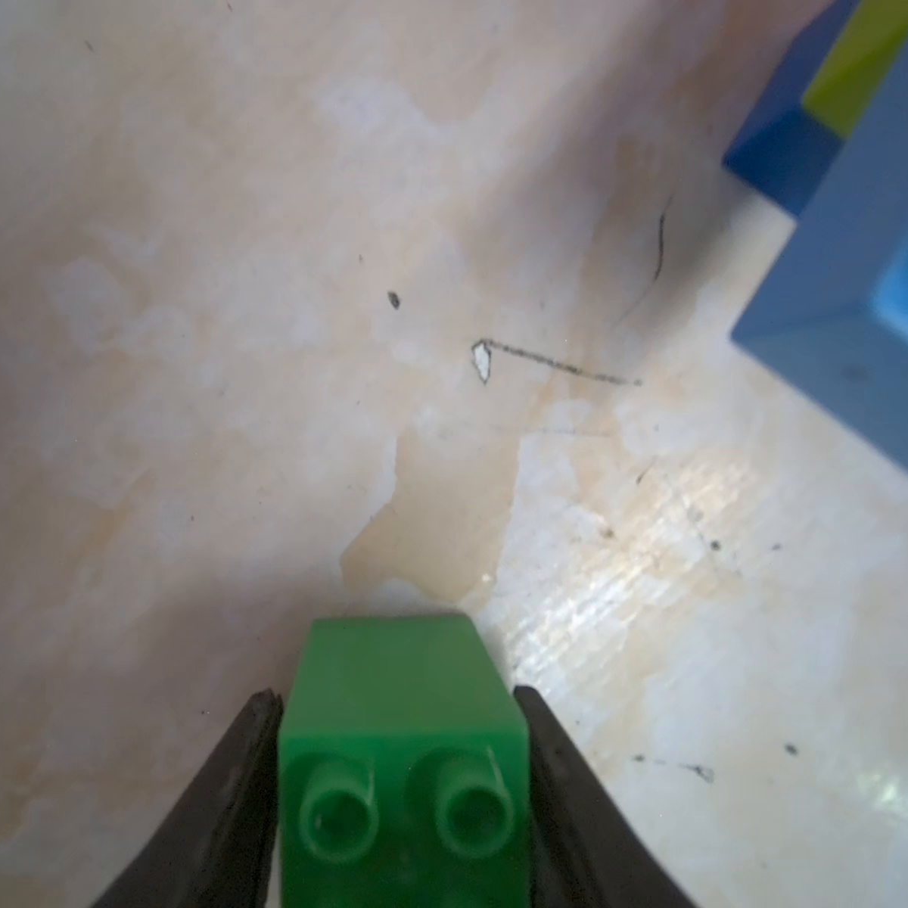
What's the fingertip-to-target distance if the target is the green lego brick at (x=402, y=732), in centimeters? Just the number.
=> 3.4
